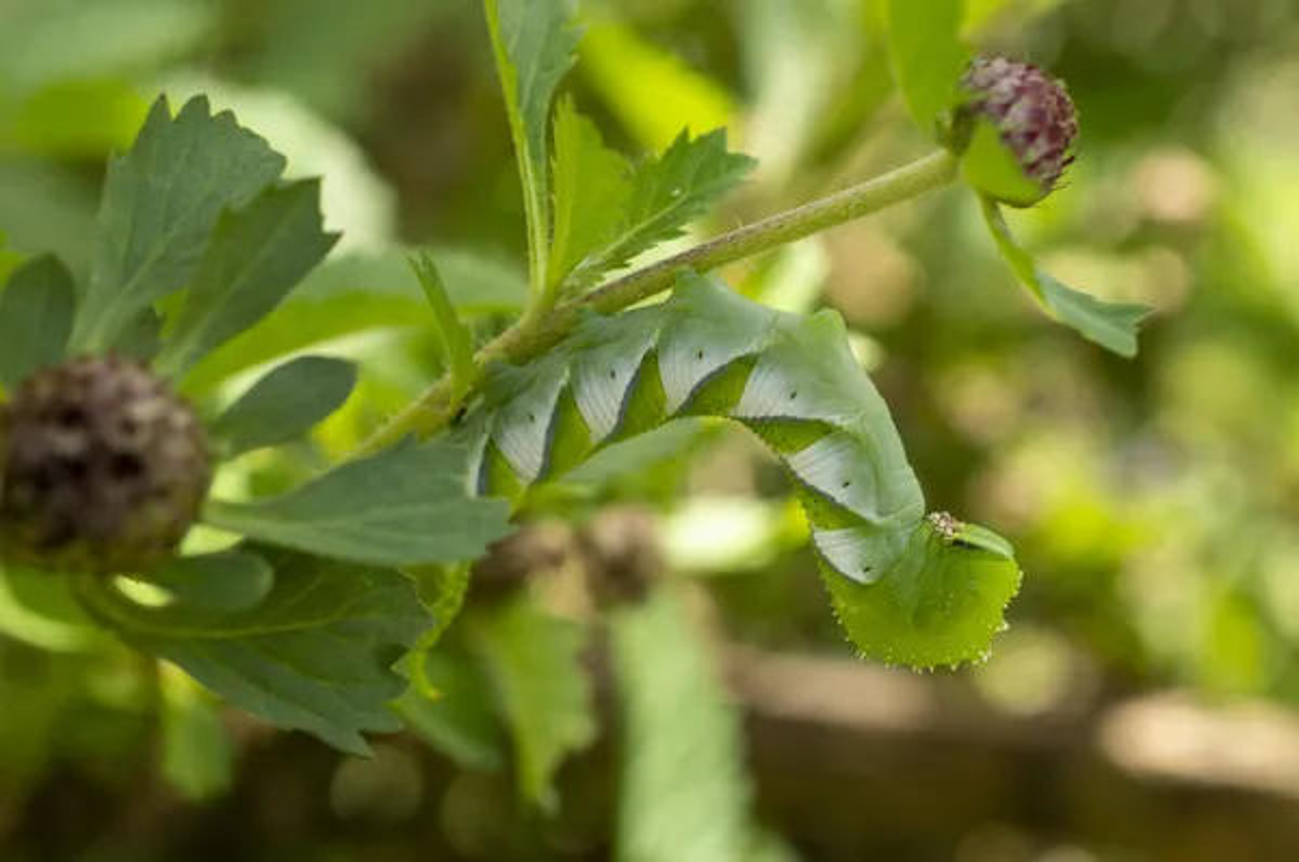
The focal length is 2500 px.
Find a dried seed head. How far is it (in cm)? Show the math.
Position in the image: (1025, 115)
Endpoints: (979, 57), (1066, 165)
Span in pixels = sqrt((1066 - 979)^2 + (165 - 57)^2) = 139 px
Actual span ≈ 1.4 cm
Distance = focal length * actual span / span in pixels = 2500 * 1.4 / 139 = 25.2 cm
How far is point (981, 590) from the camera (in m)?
0.270
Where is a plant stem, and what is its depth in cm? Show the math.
Position in the image: (663, 280)
Endpoints: (356, 453), (949, 154)
Span in pixels = sqrt((949 - 356)^2 + (453 - 154)^2) = 664 px
Actual span ≈ 6.7 cm
Distance = focal length * actual span / span in pixels = 2500 * 6.7 / 664 = 25.2 cm
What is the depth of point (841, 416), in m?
0.292
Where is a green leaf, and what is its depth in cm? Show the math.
Position in the image: (291, 644)
Endpoints: (83, 601), (399, 657)
Span in pixels = sqrt((399 - 83)^2 + (657 - 601)^2) = 321 px
Actual span ≈ 3.2 cm
Distance = focal length * actual span / span in pixels = 2500 * 3.2 / 321 = 24.9 cm
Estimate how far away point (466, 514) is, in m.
0.239
